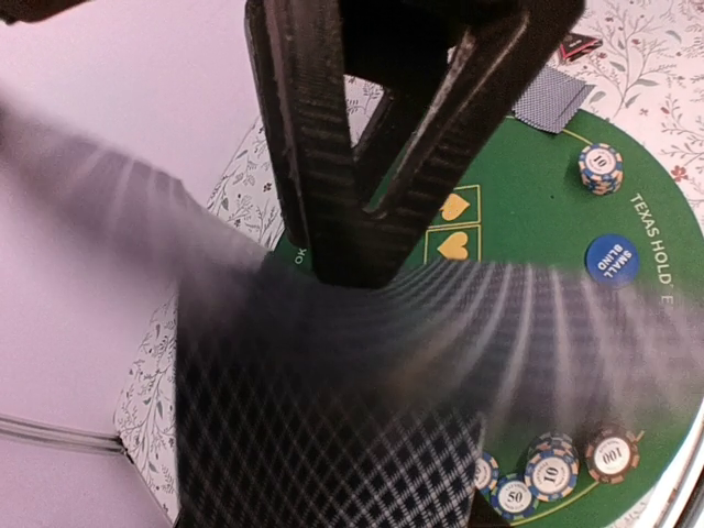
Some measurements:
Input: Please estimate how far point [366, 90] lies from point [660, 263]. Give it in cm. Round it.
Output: 44
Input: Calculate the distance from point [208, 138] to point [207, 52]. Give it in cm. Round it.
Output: 15
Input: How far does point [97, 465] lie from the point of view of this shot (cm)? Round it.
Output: 48
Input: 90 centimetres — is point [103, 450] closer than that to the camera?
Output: Yes.
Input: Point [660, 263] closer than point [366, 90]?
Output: Yes.
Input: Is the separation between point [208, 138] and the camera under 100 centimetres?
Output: Yes.
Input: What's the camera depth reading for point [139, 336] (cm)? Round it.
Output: 58
